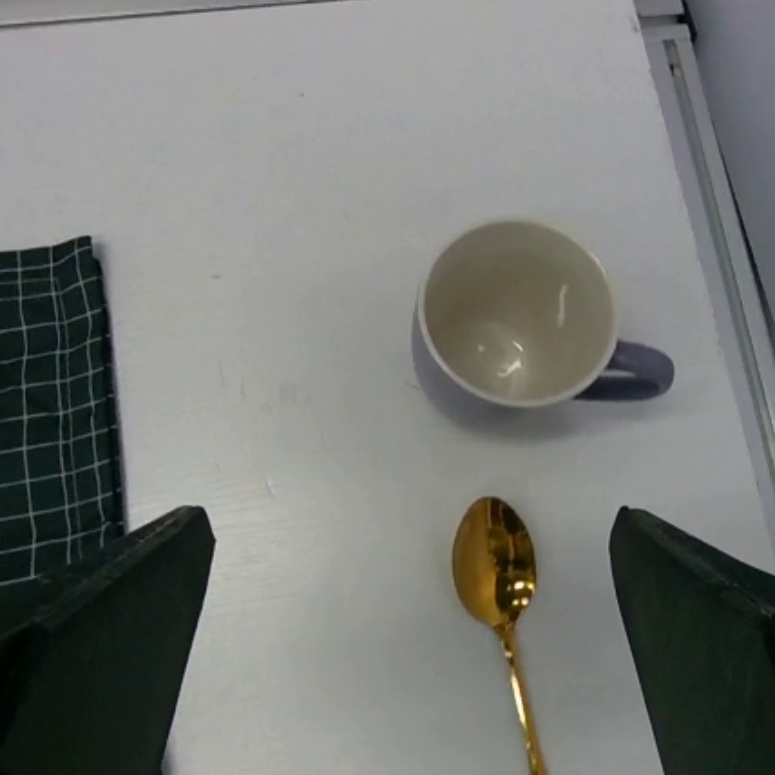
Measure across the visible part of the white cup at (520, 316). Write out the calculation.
True span ≈ 8.3 cm
Edge pixels: (462, 237), (580, 398)
Span in the image = √((580 − 462)² + (398 − 237)²) = 200 px
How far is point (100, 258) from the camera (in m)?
0.381
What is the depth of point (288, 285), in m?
0.387
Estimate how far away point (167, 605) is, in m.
0.123
